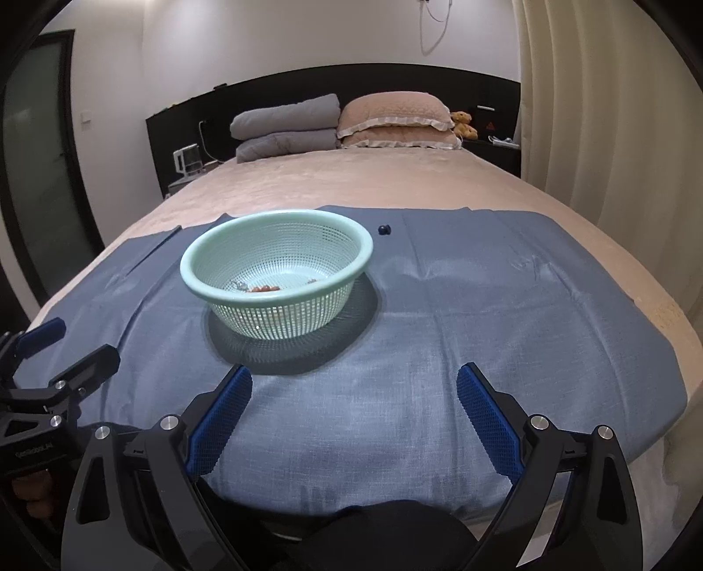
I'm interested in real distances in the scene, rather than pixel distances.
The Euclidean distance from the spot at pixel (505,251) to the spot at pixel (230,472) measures 0.446m.
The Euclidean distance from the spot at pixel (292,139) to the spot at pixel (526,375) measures 1.498m.
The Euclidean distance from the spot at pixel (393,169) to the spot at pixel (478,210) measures 0.425m.
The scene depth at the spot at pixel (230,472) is 0.163m.
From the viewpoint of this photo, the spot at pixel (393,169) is 0.829m away.
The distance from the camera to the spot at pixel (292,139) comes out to 1.289m.
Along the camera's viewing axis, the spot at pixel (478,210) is 0.500m out.
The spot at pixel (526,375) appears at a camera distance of 0.206m.
